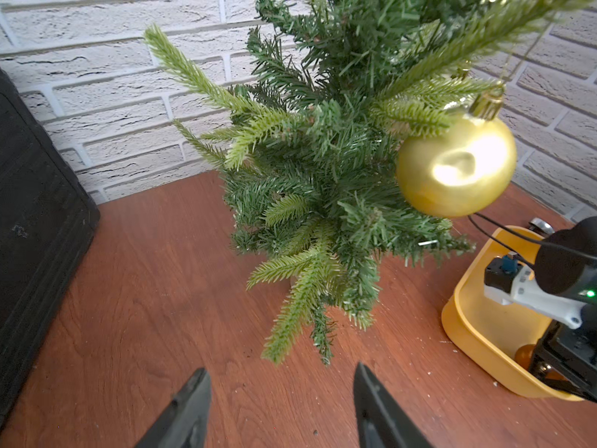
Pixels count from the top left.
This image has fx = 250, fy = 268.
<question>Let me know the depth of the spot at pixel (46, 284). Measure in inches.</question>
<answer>The camera is 12.6 inches from the spot at pixel (46, 284).</answer>
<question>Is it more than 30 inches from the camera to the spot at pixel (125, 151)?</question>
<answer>No.</answer>
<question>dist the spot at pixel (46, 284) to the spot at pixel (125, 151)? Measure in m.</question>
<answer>Roughly 0.266 meters.</answer>
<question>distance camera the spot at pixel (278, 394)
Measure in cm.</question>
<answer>31.8 centimeters or so.</answer>
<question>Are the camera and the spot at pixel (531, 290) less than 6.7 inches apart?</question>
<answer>No.</answer>
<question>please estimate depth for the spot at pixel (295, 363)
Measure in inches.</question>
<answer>Close to 13.5 inches.</answer>
